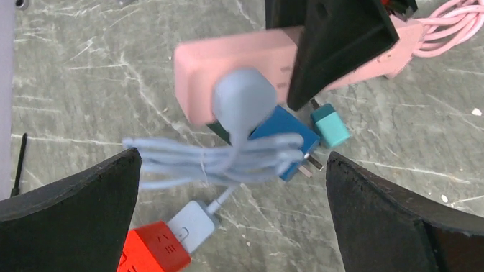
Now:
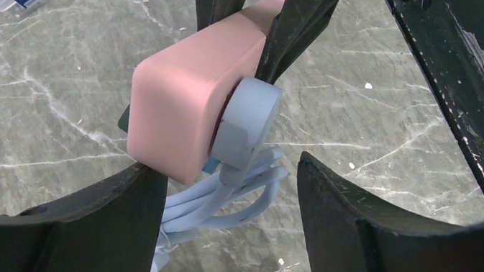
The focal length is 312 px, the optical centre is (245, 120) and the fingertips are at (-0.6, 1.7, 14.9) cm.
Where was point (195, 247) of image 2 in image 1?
[261, 253]
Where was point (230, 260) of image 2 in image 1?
out of view
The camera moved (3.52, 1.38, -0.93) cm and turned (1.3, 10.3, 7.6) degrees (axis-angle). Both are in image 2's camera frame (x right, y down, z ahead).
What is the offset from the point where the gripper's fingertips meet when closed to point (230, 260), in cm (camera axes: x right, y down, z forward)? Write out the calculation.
In image 1: out of view, so can't triangulate
Depth ~ 36.7 cm
Right of the camera = (x - centre x) * depth / focal length = (230 - 245) * 36.7 / 312 = -1.8 cm
Down from the camera = (y - centre y) * depth / focal length = (260 - 120) * 36.7 / 312 = 16.5 cm
From the fingertips = (right, down, depth) - fingertips = (-1.8, 16.5, 36.7) - (-0.6, 1.7, 14.9) = (-1.2, 14.8, 21.8) cm
Would the fingertips close on that exact spot? no
